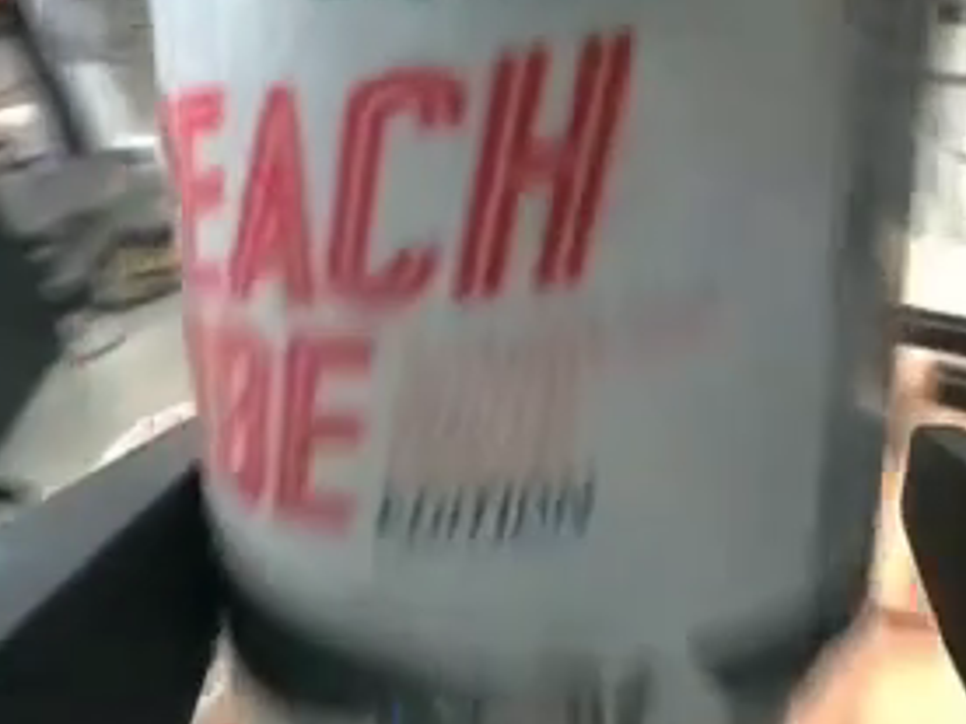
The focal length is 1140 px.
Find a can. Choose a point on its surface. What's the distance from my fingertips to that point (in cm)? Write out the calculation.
Where the fingertips would meet: pixel (577, 471), depth ≈ 11.0 cm
Can: pixel (544, 89), depth ≈ 6.5 cm
Forward = object depth - fingertip depth = 6.5 - 11.0 = -4.5 cm
Right of the fingertips ≈ -0.6 cm
Down from the fingertips ≈ -3.0 cm
Straight-line distance = √(forward² + right² + down²) = √((-4.5)² + (-0.6)² + (-3.0)²) = 5.4 cm
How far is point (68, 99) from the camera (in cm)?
344.7
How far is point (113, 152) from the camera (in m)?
3.559
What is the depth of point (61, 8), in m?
3.247
